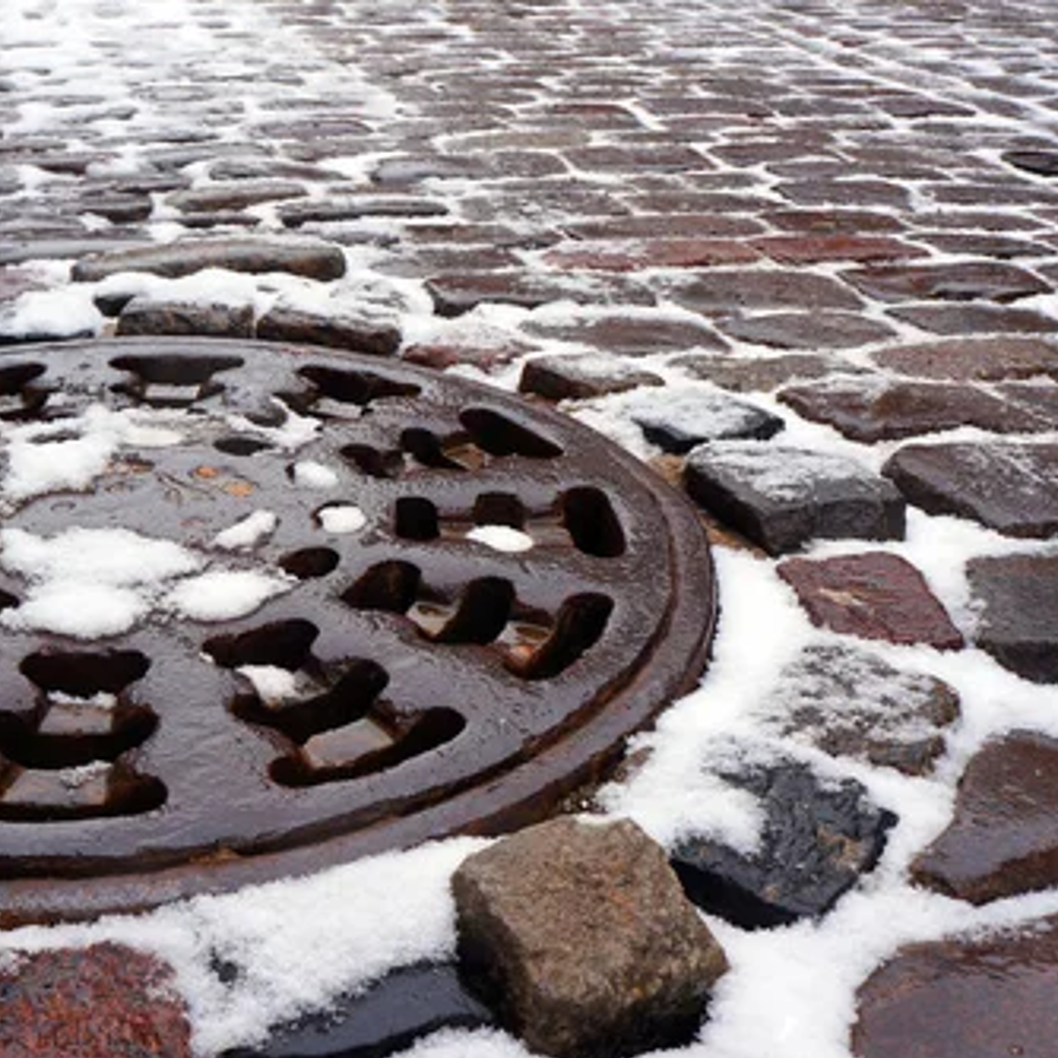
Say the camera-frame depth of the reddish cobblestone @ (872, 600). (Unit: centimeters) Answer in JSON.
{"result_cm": 87.6}
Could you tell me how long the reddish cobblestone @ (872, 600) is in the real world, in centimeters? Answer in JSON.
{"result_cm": 9.8}
